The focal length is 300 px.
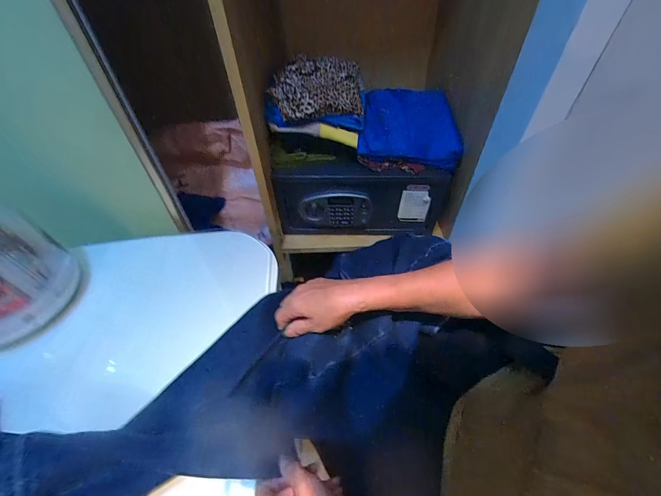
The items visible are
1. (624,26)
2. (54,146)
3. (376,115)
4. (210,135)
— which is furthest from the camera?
(210,135)

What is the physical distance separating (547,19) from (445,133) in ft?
0.779

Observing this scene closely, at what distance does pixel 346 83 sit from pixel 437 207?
0.342 meters

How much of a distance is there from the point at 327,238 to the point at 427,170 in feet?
0.956

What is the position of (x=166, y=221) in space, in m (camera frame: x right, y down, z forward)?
(-0.334, -0.055, 0.613)

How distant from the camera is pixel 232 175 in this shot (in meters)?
0.778

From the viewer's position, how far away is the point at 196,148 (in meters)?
0.719

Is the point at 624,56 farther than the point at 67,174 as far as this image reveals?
No

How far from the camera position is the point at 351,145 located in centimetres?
64.5

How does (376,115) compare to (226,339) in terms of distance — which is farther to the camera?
(376,115)

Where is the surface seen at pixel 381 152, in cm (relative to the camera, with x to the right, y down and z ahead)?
(10.9, -20.3, 64.5)

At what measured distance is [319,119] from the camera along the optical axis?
60.4cm

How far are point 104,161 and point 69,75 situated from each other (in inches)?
5.29

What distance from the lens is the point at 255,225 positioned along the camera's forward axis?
0.815 metres

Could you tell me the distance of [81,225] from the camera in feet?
1.772

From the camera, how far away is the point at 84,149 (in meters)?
0.491

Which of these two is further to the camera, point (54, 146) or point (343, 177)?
point (343, 177)

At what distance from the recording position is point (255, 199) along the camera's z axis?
81.0cm

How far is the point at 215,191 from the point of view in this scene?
2.545 ft

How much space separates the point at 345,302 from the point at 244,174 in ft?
1.778

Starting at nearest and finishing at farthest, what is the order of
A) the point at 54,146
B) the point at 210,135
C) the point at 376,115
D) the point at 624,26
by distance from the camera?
1. the point at 624,26
2. the point at 54,146
3. the point at 376,115
4. the point at 210,135

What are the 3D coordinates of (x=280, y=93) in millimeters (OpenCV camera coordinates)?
(-96, -294, 575)

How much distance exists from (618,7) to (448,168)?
332mm
